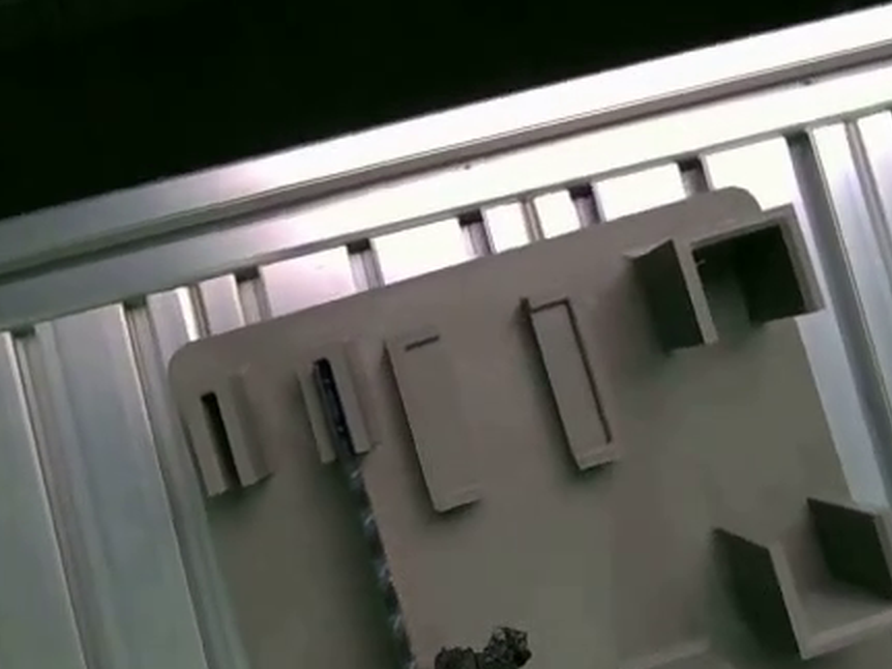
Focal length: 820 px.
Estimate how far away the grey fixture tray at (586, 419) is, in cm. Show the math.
Real size ~ 20.4 cm
Edge pixels: (253, 653), (843, 481)
Size in pixels = sqrt((843 - 253)**2 + (653 - 481)**2) = 615 px
Depth = focal length * real size / size in pixels = 820 * 20.4 / 615 = 27.2 cm
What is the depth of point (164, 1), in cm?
101.8
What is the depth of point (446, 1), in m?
1.011
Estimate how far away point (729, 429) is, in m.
0.273
